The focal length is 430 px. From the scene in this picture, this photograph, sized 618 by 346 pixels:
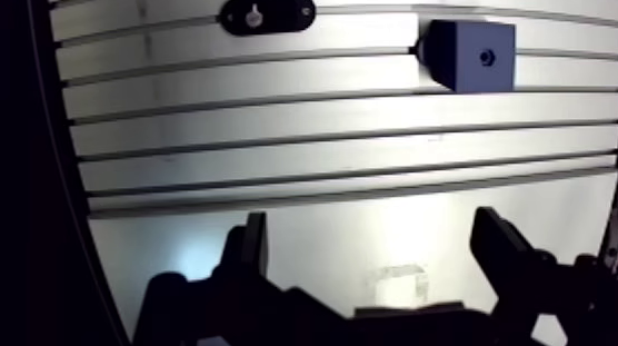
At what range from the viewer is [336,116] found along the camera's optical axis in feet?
1.641

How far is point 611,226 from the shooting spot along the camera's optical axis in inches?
23.35

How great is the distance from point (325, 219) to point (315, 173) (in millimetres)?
61

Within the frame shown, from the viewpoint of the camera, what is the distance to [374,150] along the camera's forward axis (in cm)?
52.0

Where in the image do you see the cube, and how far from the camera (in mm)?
[474, 56], 414 mm

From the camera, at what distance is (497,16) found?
1.533ft

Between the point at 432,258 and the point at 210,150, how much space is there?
0.335 metres

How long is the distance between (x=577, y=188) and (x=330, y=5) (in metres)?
0.450

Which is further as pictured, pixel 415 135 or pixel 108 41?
pixel 415 135

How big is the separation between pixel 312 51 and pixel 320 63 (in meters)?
0.017

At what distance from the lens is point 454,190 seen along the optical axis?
0.540 metres

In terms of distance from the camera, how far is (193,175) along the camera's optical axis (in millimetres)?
513

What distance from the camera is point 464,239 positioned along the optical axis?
0.569 metres

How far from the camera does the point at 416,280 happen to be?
586 millimetres

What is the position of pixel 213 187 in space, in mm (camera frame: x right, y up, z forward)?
(-118, -18, 523)

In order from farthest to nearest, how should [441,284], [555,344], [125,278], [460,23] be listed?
[555,344] > [441,284] > [125,278] > [460,23]

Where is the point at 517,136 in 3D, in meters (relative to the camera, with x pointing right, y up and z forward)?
(0.283, 0.049, 0.529)

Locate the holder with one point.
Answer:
[266, 15]

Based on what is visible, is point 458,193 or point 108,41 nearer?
point 108,41
